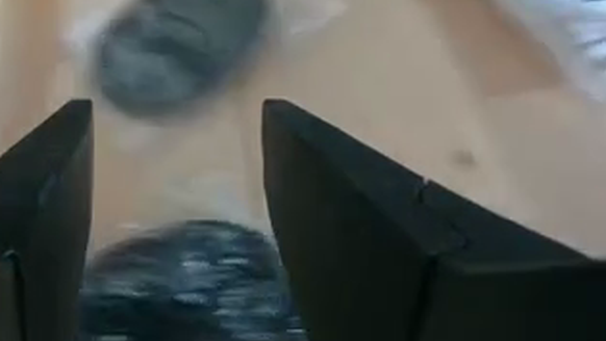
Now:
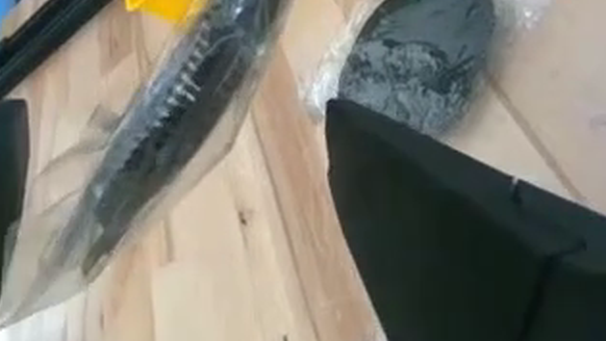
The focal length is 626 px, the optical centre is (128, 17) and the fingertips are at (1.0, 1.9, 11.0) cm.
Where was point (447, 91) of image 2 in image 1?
[196, 75]
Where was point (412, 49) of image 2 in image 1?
[181, 24]
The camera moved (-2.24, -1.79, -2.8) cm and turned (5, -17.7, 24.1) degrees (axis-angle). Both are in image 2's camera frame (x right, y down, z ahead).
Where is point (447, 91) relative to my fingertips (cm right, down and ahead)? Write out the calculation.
In image 1: (196, 75)
Lens distortion: small
With the camera's turn undone = (196, 75) rotated by (-5, 17.7, -24.1) degrees = (434, 58)
Parallax in y = 58 − 91 = -33 px
Pixels from centre = 58 − 17 = 41 px
Depth = (focal length × move down − pixels from centre × move ahead) / parallax = (626 × (-1.79) − 41 × (-2.8)) / (-33) = (-1120.54 − (-114.8)) / (-33) = -1005.74 / (-33) = 30.5 cm
Right of the camera = (x − centre x) × depth / focal length = (447 − 128) × 30.5 / 626 = 15.5 cm
Down from the camera = (y − centre y) × depth / focal length = (91 − 17) × 30.5 / 626 = 3.6 cm
From the fingertips = (right, down, depth) − fingertips = (15.5, 3.6, 30.5) − (1.0, 1.9, 11.0) = (14.5, 1.7, 19.5) cm
Is that point where the fingertips would close? no
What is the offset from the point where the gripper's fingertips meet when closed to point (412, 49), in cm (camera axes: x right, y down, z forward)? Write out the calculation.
In image 1: (181, 24)
Lens distortion: small
With the camera's turn undone = (181, 24) rotated by (-5, 17.7, -24.1) degrees = (392, 14)
Parallax in y = 14 − 49 = -35 px
Pixels from centre = 14 − 17 = -3 px
Depth = (focal length × move down − pixels from centre × move ahead) / parallax = (626 × (-1.79) − (-3) × (-2.8)) / (-35) = (-1120.54 − 8.4) / (-35) = -1128.94 / (-35) = 32.3 cm
Right of the camera = (x − centre x) × depth / focal length = (412 − 128) × 32.3 / 626 = 14.7 cm
Down from the camera = (y − centre y) × depth / focal length = (49 − 17) × 32.3 / 626 = 1.7 cm
From the fingertips = (right, down, depth) − fingertips = (14.7, 1.7, 32.3) − (1.0, 1.9, 11.0) = (13.7, -0.2, 21.3) cm
Is that point where the fingertips would close? no
